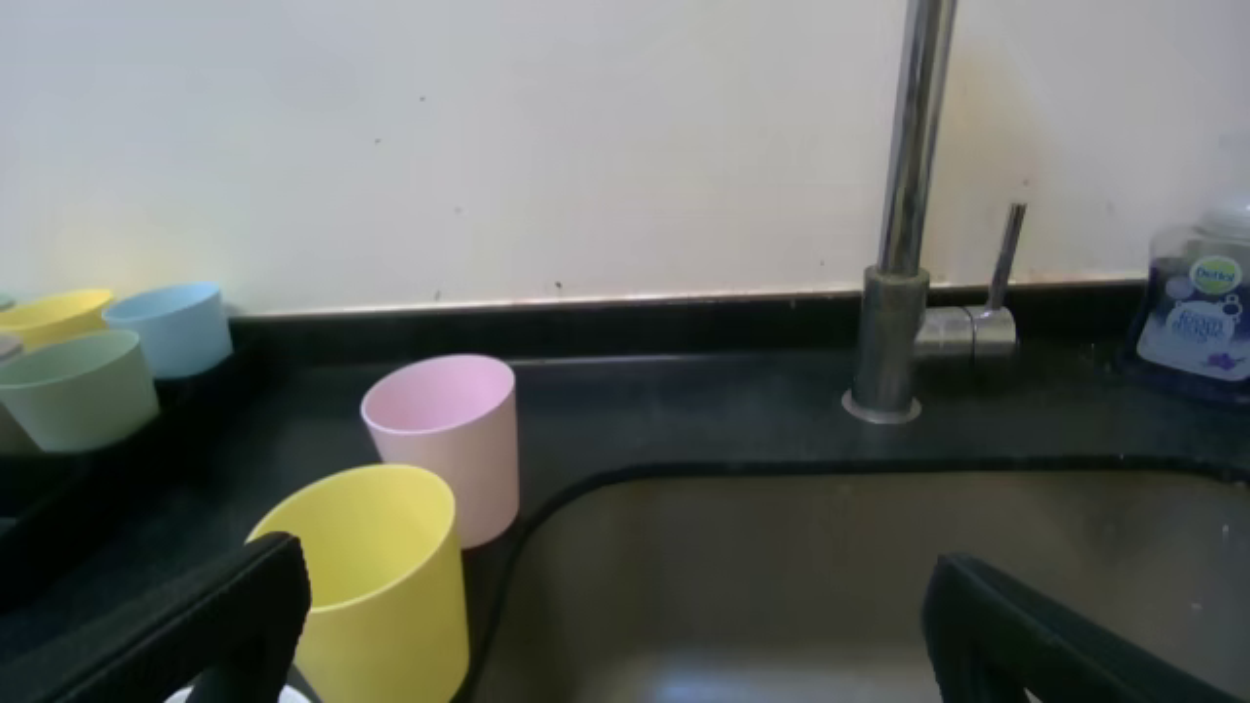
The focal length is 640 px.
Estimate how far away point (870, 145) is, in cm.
42.5
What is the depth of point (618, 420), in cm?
41.7
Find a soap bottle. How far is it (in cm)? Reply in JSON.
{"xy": [1202, 293], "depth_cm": 37.8}
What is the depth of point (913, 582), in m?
0.347
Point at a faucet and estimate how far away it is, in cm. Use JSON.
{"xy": [909, 196], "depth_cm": 34.1}
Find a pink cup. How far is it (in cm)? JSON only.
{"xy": [446, 440], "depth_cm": 28.2}
